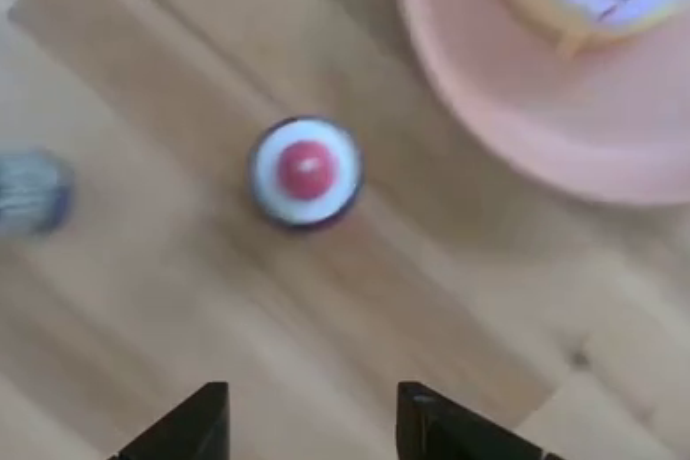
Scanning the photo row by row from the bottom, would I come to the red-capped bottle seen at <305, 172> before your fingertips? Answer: no
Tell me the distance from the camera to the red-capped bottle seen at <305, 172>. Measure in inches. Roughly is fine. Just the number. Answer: 6
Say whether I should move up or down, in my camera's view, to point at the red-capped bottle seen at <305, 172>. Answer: up
